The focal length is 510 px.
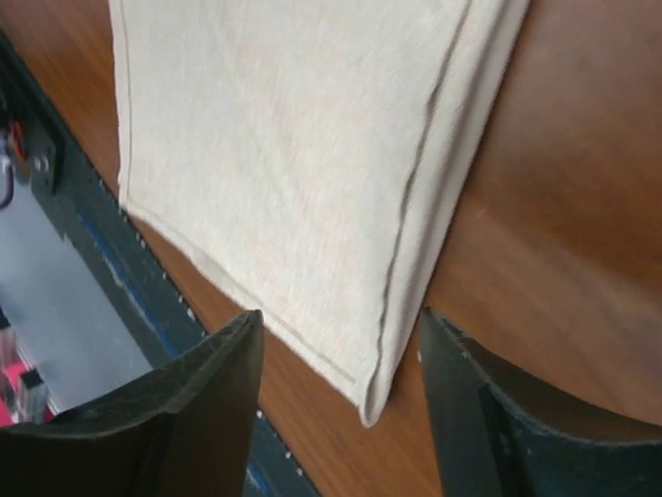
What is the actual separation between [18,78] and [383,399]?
0.42 meters

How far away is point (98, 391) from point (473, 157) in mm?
559

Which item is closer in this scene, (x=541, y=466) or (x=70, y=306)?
(x=541, y=466)

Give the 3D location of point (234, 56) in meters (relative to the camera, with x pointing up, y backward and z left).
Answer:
(0.093, -0.249, 0.047)

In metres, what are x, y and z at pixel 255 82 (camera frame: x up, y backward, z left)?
(0.079, -0.245, 0.036)

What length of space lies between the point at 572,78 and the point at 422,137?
0.05 m

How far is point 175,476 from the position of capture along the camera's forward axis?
0.254 ft

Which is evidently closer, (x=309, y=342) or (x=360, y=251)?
(x=360, y=251)

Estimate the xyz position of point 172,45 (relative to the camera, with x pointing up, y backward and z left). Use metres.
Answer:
(0.111, -0.282, 0.087)

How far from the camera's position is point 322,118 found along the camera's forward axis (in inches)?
8.77

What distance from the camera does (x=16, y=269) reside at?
67.0 cm

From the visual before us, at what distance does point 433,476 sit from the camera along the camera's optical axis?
25.6 centimetres

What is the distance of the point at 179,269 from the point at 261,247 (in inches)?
4.49

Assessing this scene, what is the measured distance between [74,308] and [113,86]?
299 millimetres

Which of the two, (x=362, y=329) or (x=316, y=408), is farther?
(x=316, y=408)

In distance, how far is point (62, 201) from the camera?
469 mm

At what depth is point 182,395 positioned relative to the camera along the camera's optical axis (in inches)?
3.34

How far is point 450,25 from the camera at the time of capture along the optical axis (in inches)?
6.72

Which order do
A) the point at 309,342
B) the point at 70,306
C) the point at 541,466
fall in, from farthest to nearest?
the point at 70,306, the point at 309,342, the point at 541,466

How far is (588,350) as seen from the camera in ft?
0.58

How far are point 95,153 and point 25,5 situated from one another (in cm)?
12.5

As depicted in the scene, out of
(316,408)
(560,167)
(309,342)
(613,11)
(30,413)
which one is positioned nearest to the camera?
(613,11)

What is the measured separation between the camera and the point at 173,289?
1.258 ft
